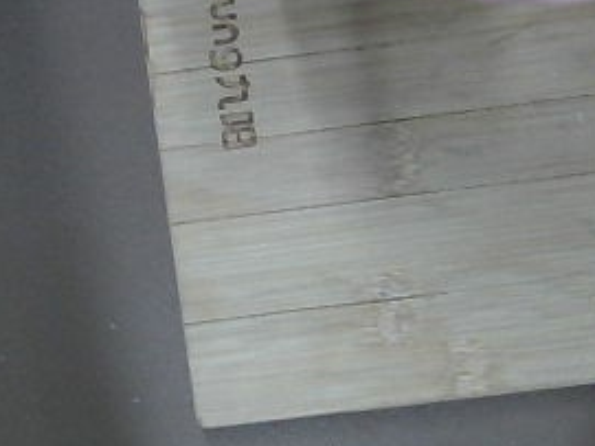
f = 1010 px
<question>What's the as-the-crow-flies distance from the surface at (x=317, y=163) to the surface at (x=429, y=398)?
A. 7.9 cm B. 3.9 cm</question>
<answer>A. 7.9 cm</answer>
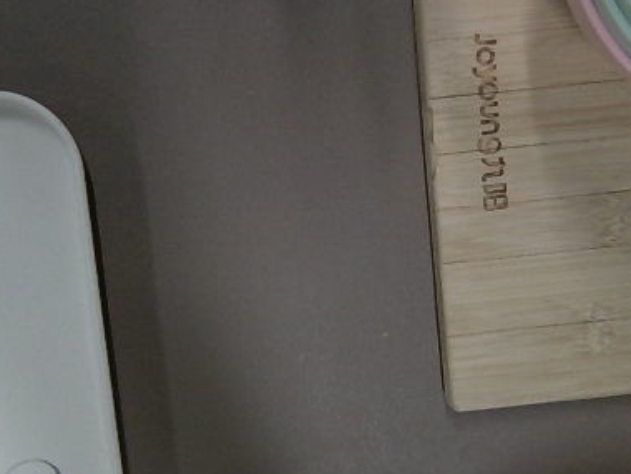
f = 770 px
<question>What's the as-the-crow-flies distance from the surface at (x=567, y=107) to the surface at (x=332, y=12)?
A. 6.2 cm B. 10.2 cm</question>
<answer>B. 10.2 cm</answer>
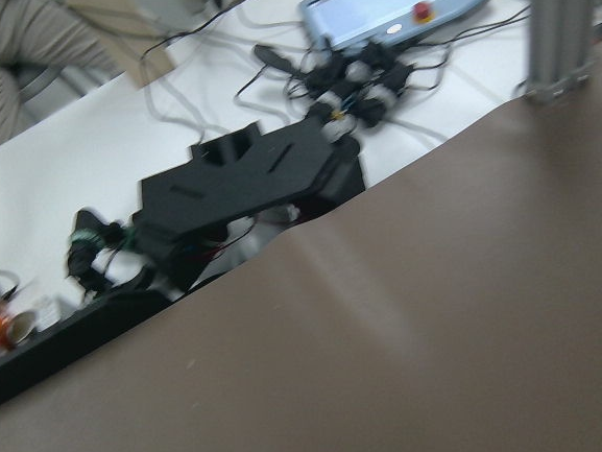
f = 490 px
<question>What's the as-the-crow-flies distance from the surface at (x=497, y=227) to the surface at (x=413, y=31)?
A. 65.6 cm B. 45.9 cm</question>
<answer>B. 45.9 cm</answer>
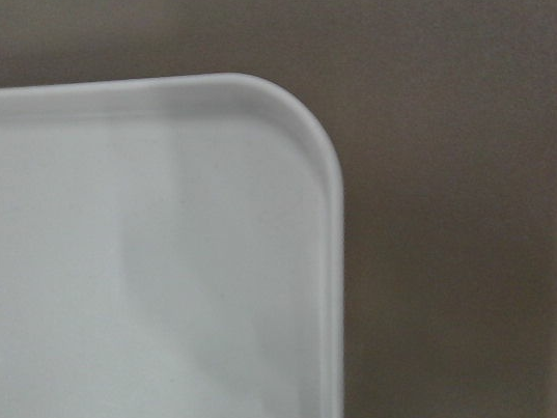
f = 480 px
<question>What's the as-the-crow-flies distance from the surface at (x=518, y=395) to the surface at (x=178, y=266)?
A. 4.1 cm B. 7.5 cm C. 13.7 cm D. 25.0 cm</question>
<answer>C. 13.7 cm</answer>
